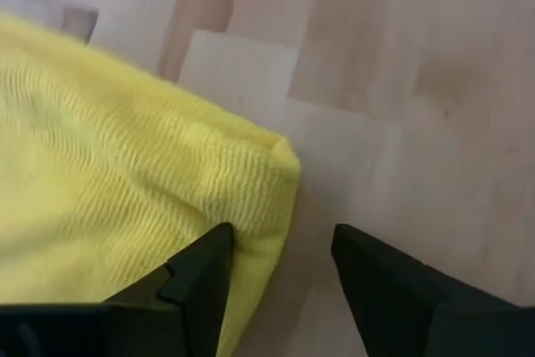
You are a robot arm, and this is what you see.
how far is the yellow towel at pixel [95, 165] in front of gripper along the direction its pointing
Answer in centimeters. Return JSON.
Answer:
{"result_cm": 1.6}
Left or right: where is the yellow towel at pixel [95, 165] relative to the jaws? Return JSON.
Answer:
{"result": "left"}
